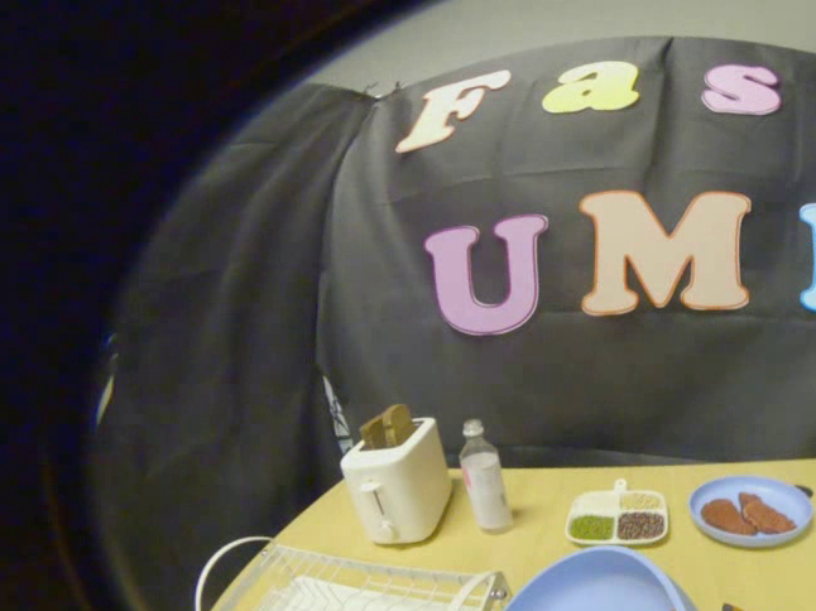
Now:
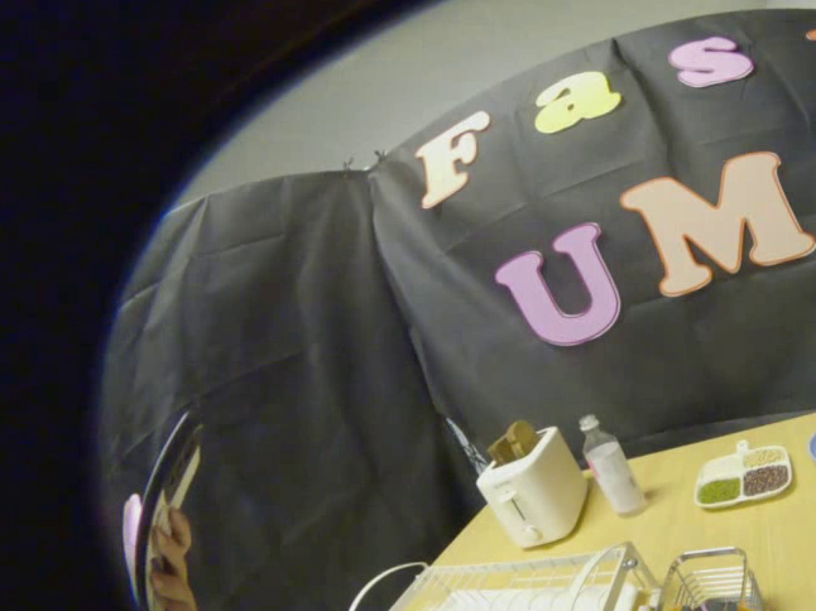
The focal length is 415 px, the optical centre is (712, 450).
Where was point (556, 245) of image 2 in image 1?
[498, 228]
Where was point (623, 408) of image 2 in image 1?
[502, 412]
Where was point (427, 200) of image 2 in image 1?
[403, 144]
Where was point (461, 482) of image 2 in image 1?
[320, 451]
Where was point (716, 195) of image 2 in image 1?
[675, 224]
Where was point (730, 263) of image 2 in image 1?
[660, 296]
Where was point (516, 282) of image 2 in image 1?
[442, 253]
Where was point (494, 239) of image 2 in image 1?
[442, 203]
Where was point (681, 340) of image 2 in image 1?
[583, 359]
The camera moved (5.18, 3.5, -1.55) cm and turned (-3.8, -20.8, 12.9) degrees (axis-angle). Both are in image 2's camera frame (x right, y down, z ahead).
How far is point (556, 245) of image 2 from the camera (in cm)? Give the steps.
In image 1: (498, 228)
Lens distortion: too large to triangulate
Depth by eye: about 79.8 cm
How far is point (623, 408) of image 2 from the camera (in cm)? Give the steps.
In image 1: (502, 412)
Lens distortion: too large to triangulate
Depth by eye: about 97.6 cm
